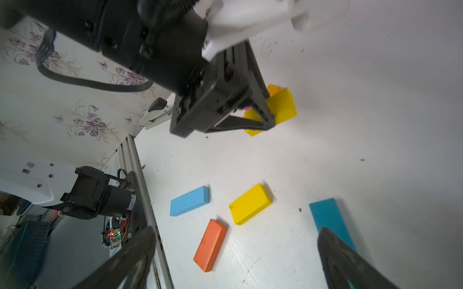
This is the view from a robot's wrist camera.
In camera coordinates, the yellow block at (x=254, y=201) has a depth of 23.7 cm.
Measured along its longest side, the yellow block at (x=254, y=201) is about 6.1 cm.
